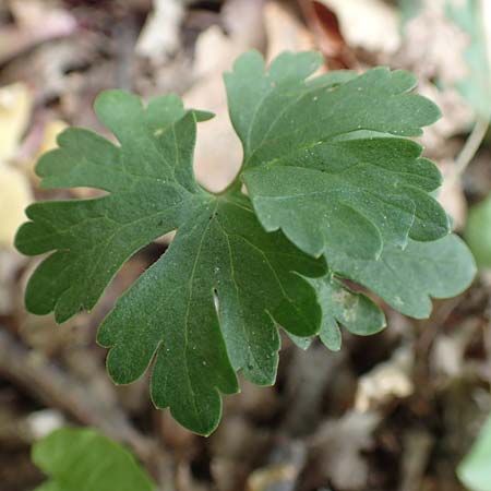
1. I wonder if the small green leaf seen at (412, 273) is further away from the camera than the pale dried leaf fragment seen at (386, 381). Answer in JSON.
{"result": false}
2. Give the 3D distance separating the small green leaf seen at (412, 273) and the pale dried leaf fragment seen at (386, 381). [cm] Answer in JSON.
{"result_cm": 4.6}
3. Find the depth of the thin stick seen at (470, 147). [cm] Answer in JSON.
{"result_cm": 19.7}
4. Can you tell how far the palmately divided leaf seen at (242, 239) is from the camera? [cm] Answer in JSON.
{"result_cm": 12.7}
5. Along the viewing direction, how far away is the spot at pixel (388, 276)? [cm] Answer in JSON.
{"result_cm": 13.8}
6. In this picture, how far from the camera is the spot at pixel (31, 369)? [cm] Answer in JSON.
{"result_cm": 18.6}
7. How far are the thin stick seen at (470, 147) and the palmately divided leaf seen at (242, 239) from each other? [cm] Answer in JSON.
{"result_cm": 8.2}
